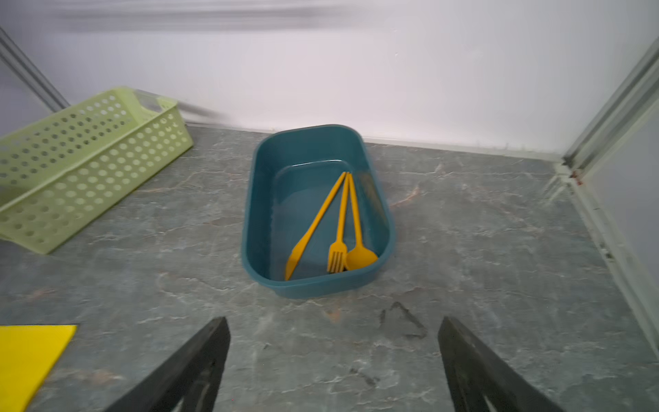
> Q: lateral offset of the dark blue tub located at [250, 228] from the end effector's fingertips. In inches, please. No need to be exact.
4 in left
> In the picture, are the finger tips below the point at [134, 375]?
no
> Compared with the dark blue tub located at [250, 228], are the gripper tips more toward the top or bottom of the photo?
bottom
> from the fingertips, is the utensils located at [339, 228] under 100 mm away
no
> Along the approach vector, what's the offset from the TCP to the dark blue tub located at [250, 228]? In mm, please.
162 mm
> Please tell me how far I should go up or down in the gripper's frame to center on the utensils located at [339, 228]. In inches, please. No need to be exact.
4 in down
